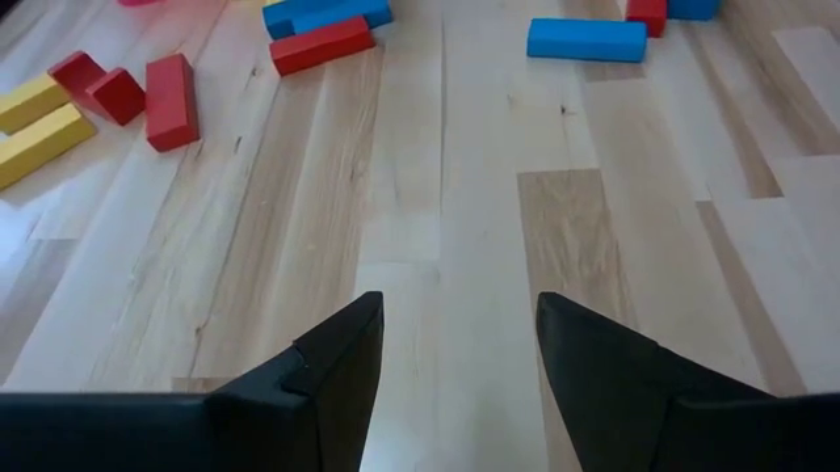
For someone being photographed and looking back at this camera, is the blue block at pixel column 593, row 39 on their right or left?
left
If a pointer moved straight across the picture from right to left, would it pass the red block at pixel column 302, row 51 before the blue block at pixel column 593, row 39?
no
From the camera's view, to catch the red block at pixel column 302, row 51 before it topples sideways into the yellow block at pixel column 47, row 138, put the support on its left or right side?
left
Which of the blue block at pixel column 593, row 39 or the yellow block at pixel column 47, row 138 survives longer if the picture is cropped upward from its bottom?
the blue block
